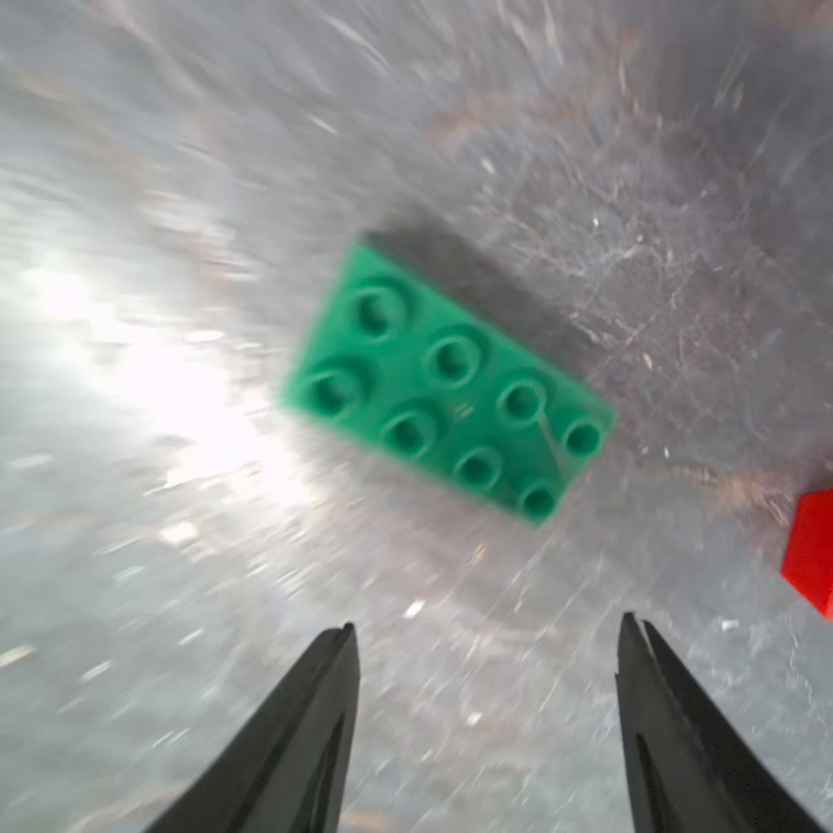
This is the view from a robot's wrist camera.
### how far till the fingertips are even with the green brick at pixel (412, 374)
19 millimetres

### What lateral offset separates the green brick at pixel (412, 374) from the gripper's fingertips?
left: 13 millimetres

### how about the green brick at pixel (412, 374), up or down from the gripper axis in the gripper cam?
up

